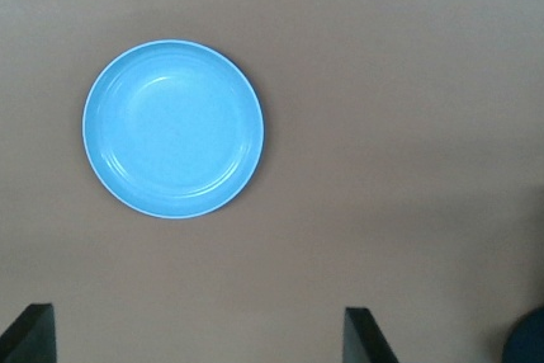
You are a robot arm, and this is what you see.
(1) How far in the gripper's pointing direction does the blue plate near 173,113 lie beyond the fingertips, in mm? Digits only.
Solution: 400
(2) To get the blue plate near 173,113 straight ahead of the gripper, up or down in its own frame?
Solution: up
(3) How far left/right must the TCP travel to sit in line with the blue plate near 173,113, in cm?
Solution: left 5.7
